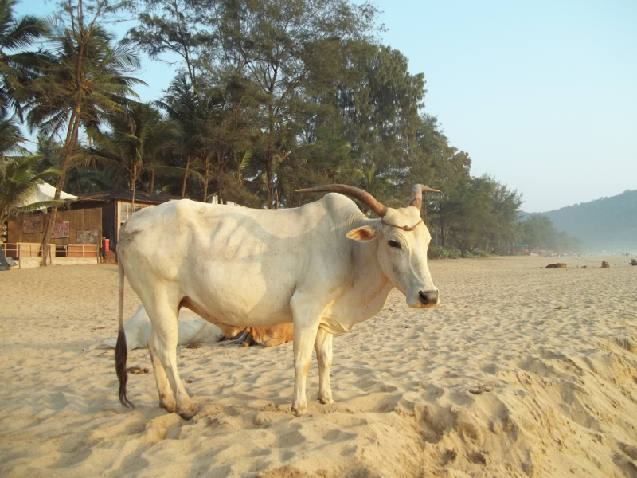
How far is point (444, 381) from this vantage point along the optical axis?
4859 mm

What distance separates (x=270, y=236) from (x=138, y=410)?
192 centimetres

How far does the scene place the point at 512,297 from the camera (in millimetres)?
11977

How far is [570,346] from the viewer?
20.3 ft

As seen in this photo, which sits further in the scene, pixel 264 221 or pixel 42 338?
pixel 42 338

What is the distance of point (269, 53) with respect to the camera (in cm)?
2478

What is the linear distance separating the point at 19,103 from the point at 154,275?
83.7 ft

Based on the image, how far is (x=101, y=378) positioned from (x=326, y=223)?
321cm

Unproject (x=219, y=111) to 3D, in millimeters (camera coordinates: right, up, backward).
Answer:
(-4881, 6293, -24109)

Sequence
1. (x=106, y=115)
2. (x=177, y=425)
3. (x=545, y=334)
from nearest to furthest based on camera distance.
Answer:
(x=177, y=425)
(x=545, y=334)
(x=106, y=115)

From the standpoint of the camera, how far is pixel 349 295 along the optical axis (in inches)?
165

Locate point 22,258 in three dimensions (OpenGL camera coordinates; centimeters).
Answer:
(-1250, -82, -2069)

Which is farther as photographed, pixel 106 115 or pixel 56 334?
pixel 106 115

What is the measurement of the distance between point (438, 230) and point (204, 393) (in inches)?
1970

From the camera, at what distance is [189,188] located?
30.3 metres

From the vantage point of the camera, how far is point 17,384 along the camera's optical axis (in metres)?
5.24

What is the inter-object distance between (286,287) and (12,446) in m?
2.26

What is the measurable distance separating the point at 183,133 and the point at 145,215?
22.4 meters

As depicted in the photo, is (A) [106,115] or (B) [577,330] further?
(A) [106,115]

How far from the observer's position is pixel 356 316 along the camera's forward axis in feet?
13.7

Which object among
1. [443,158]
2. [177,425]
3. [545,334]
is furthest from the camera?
[443,158]

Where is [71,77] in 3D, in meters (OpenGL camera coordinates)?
(-11.15, 7.27, -22.08)

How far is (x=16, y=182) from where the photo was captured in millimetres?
20141
